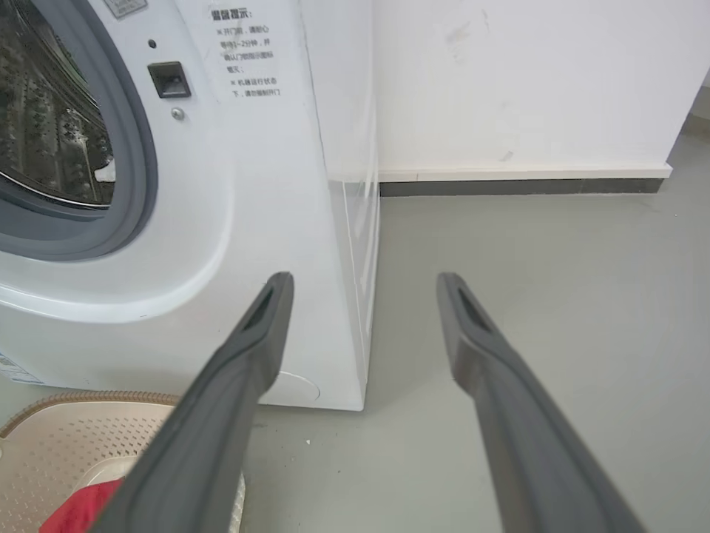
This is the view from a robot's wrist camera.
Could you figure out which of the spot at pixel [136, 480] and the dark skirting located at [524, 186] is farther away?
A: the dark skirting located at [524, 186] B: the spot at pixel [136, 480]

A

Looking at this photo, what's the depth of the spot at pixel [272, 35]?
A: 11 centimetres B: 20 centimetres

B

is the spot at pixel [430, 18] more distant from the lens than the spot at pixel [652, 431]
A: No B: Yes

B

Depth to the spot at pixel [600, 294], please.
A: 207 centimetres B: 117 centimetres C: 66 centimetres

C

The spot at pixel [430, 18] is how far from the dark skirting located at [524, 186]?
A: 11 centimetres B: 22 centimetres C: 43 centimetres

C

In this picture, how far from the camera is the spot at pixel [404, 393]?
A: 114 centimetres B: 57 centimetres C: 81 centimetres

B

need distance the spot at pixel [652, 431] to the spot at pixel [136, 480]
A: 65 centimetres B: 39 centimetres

A

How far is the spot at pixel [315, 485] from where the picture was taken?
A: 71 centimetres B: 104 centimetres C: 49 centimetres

C

